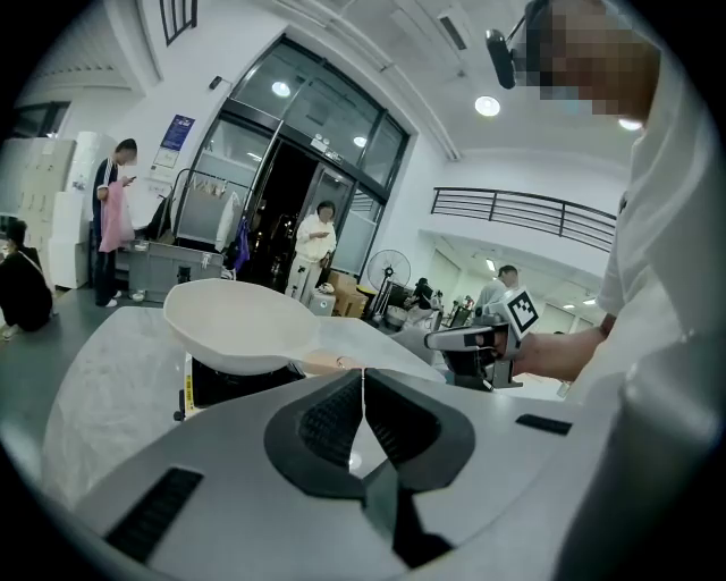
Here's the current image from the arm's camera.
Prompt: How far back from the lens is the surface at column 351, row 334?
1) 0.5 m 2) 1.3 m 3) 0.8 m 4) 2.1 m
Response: 3

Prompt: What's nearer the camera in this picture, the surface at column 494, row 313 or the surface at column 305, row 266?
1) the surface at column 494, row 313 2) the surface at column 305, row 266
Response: 1

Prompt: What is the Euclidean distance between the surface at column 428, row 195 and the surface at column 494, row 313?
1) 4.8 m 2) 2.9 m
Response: 1

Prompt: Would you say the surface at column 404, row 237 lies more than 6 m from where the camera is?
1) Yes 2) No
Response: 2

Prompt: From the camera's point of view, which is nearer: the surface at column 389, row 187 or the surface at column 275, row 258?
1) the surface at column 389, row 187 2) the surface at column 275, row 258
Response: 2

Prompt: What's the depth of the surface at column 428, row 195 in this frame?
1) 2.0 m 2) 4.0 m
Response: 2

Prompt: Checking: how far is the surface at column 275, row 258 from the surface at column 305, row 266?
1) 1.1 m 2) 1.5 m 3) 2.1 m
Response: 1

